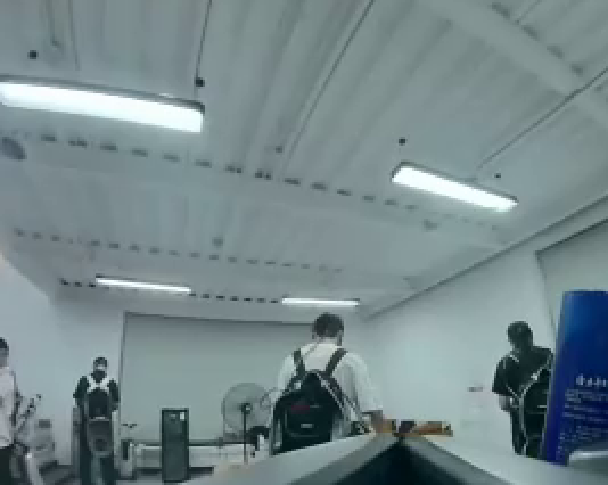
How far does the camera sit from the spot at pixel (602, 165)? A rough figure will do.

The depth at the spot at pixel (602, 165) is 2.4 metres.

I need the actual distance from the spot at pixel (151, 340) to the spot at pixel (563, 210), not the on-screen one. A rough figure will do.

The straight-line distance between the spot at pixel (151, 340) and the spot at pixel (563, 210) is 6.3 metres.

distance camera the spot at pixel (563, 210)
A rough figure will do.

In this image, the depth of the spot at pixel (563, 210) is roughly 3.0 metres.

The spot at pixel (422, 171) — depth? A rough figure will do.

The distance between the camera and the spot at pixel (422, 171) comes out to 2.3 metres.

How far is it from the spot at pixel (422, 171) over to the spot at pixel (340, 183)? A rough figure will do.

From the spot at pixel (422, 171) to the spot at pixel (340, 183) it is 0.9 metres.

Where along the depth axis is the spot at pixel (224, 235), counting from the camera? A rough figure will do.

From the viewpoint of this photo, the spot at pixel (224, 235) is 4.1 metres away.

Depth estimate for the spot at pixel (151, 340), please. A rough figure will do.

Along the camera's viewing axis, the spot at pixel (151, 340) is 5.7 metres out.

